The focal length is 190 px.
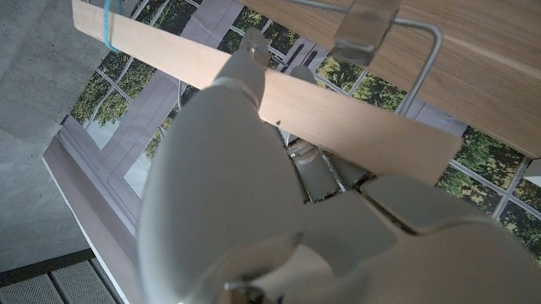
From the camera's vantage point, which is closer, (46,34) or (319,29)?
(319,29)

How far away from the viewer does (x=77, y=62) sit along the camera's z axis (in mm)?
737

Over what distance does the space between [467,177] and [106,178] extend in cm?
104.8

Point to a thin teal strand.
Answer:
(106, 21)

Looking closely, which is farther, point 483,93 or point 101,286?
point 101,286

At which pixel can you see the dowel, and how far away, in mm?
(338, 111), 119 mm

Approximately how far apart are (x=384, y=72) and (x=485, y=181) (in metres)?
0.324

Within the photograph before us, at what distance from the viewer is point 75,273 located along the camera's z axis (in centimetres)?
113.9

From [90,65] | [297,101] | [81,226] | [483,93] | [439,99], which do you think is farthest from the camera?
[90,65]

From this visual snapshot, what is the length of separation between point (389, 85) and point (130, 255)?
87.7 cm

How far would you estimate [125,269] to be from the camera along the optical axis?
572mm

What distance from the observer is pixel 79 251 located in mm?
1241

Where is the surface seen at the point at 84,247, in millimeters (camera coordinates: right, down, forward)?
(-1220, 563, 1265)

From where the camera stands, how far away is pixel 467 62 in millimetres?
336

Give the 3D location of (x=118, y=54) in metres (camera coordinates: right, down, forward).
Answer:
(-0.573, -0.366, 0.730)

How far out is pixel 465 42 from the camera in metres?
0.314

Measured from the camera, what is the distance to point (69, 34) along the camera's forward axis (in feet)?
2.238

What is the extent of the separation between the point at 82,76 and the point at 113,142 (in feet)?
1.105

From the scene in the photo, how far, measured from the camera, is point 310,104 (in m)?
0.126
